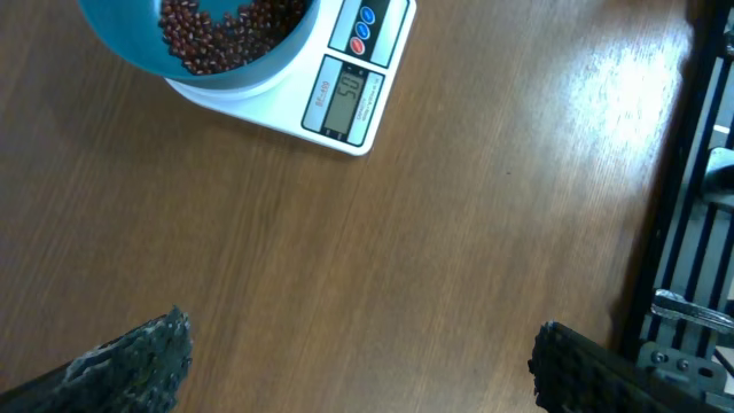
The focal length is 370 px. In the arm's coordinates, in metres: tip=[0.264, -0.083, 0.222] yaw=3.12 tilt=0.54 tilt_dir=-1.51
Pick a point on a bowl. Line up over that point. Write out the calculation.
Bowl: at (123, 18)
Going straight down, the gripper lands at: (380, 266)
Offset right in the picture: about -0.189 m
Offset up in the picture: about 0.185 m
Picture right, in the arm's axes = (cos(yaw), sin(yaw)) = (cos(3.12), sin(3.12)) = (-1.000, 0.022)
Picture up, in the arm's axes = (-sin(yaw), cos(yaw)) = (-0.022, -1.000)
Move = offset right * picture right + offset up * picture up = -0.189 * (-1.000, 0.022) + 0.185 * (-0.022, -1.000) = (0.185, -0.189) m
Target = tip + move = (0.264, -0.083) + (0.185, -0.189) = (0.449, -0.272) m
Distance to move = sqrt(0.185^2 + (-0.189)^2) = 0.264 m
Lined up already (within 0.02 m)? 0.264 >= 0.02, so no
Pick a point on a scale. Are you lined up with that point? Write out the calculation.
Scale: at (319, 101)
Going straight down, the gripper lands at: (380, 266)
Offset right in the picture: about -0.053 m
Offset up in the picture: about 0.142 m
Picture right, in the arm's axes = (cos(yaw), sin(yaw)) = (cos(3.12), sin(3.12)) = (-1.000, 0.022)
Picture up, in the arm's axes = (-sin(yaw), cos(yaw)) = (-0.022, -1.000)
Move = offset right * picture right + offset up * picture up = -0.053 * (-1.000, 0.022) + 0.142 * (-0.022, -1.000) = (0.050, -0.143) m
Target = tip + move = (0.264, -0.083) + (0.050, -0.143) = (0.314, -0.226) m
Distance to move = sqrt(0.050^2 + (-0.143)^2) = 0.151 m
Lined up (within 0.02 m)? 0.151 >= 0.02, so no
